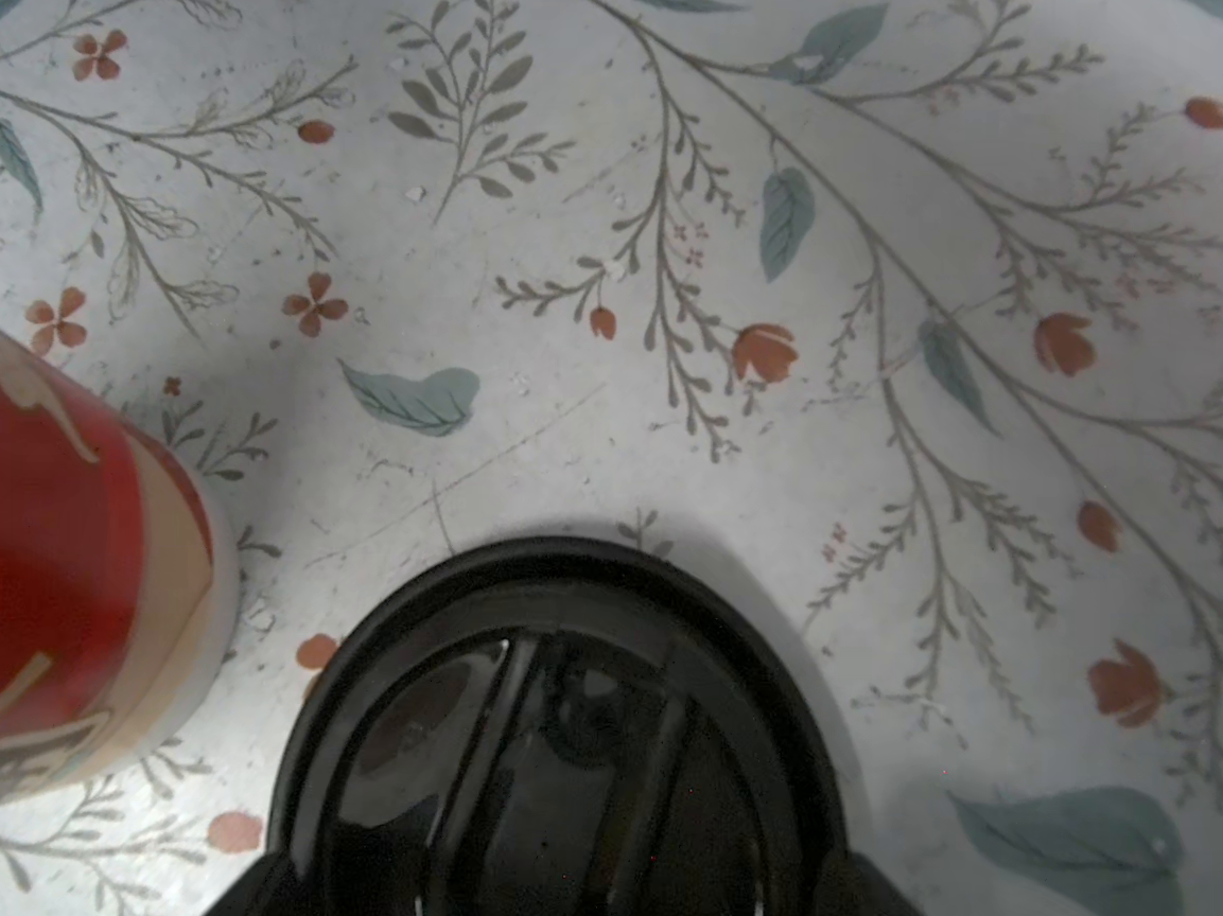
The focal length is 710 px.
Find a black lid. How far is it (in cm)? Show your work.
Position in the image: (554, 827)
Edge pixels: (275, 840), (842, 834)
Apparent size = √((842 - 275)² + (840 - 834)²) = 567 px
Real size ≈ 9.0 cm
Depth = focal length × real size / apparent size = 710 × 9.0 / 567 = 11.3 cm
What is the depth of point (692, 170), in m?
0.15
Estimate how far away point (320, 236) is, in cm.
14.8
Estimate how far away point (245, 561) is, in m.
0.13
